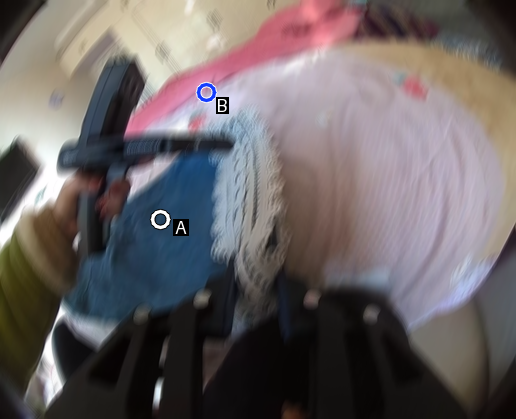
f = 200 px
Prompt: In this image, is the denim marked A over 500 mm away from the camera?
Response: Nope.

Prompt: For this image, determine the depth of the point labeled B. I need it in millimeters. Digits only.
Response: 658

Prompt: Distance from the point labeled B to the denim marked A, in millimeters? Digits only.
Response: 655

